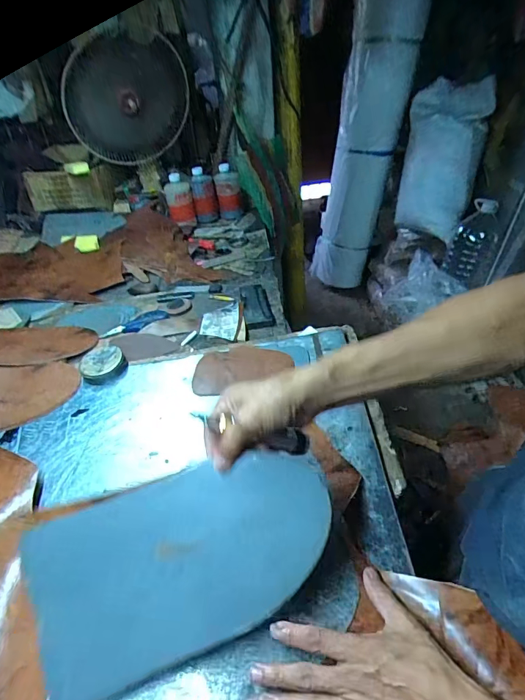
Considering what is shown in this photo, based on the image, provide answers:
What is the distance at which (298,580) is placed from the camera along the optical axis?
38.7 centimetres

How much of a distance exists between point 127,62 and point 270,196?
0.495 metres

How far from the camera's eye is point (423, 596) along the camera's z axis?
0.400 metres

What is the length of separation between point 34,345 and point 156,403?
1.092 feet

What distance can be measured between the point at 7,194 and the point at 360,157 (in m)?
1.507

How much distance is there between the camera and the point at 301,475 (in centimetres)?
41.7

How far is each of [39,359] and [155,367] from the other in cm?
23.9

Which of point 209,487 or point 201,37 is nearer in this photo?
point 209,487

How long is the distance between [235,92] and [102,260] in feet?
1.887

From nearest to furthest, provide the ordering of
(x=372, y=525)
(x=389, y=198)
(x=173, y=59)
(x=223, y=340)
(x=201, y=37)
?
(x=372, y=525), (x=223, y=340), (x=173, y=59), (x=201, y=37), (x=389, y=198)

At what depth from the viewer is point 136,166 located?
1313 mm

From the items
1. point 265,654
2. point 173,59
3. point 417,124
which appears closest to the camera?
point 265,654

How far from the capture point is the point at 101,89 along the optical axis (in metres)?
1.071

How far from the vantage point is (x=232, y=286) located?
3.105ft

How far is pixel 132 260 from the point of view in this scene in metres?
1.083

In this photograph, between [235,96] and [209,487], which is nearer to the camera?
[209,487]

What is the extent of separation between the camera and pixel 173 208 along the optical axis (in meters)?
1.227

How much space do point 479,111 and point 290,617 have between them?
2.042m

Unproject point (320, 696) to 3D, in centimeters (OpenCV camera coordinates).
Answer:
(4.8, 28.9, 34.8)

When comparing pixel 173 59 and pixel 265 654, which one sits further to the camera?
pixel 173 59

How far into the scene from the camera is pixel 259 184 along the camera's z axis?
1.162 metres

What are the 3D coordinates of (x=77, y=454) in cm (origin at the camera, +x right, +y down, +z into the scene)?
(-26.7, 15.1, 60.2)

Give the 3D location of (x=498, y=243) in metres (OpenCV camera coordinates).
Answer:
(0.938, -0.420, 1.656)
